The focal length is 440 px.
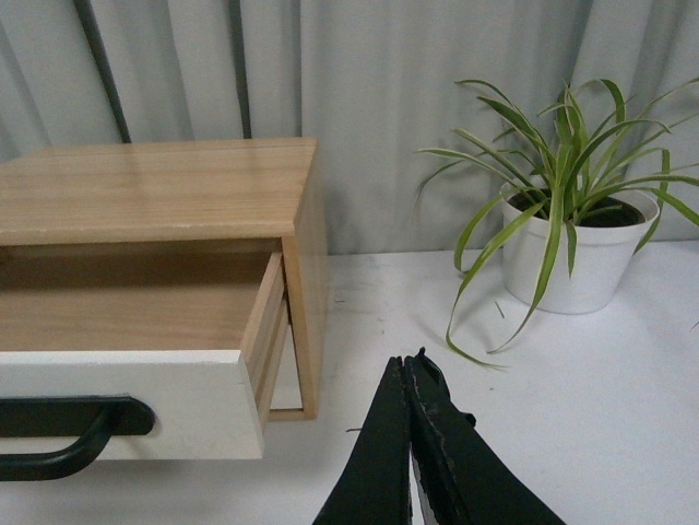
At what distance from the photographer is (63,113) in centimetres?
55.9

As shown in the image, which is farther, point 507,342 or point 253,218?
point 507,342

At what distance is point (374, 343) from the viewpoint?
52.7cm

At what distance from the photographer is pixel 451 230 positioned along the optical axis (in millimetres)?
687

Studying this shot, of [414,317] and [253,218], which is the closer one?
[253,218]

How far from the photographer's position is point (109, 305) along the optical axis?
1.248 feet

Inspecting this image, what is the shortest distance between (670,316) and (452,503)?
0.623 metres

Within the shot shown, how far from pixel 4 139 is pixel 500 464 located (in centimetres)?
74.9

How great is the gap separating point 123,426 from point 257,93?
44.9 centimetres

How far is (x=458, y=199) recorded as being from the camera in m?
0.654

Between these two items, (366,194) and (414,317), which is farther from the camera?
(366,194)

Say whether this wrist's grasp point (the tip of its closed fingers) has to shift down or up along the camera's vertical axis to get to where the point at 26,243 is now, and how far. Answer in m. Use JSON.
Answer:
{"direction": "up", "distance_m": 0.041}

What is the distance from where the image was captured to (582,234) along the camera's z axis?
480 millimetres

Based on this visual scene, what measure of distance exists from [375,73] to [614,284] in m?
0.405

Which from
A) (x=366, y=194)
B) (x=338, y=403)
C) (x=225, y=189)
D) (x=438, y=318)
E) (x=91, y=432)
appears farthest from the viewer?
(x=366, y=194)

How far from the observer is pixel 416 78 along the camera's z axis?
560 millimetres

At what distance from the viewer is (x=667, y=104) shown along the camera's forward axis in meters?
0.564

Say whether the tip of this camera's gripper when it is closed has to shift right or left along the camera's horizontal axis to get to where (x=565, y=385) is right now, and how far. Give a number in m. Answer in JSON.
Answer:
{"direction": "right", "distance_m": 0.220}

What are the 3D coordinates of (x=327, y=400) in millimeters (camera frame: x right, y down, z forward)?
(-24, 138, 449)

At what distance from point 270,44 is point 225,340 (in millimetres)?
378

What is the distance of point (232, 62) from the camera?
538 millimetres

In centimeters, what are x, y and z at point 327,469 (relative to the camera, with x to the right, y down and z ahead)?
(-2.0, 17.8, 38.1)

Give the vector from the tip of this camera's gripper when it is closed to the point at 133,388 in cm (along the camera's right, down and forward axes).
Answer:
(-11.9, 4.0, 12.3)

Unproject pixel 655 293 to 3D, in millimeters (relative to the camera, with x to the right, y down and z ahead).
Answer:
(421, 36, 592)

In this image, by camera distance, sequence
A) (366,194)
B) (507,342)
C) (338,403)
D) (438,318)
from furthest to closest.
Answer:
1. (366,194)
2. (438,318)
3. (507,342)
4. (338,403)

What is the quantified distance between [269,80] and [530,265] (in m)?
0.403

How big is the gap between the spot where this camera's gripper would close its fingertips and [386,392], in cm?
1.6
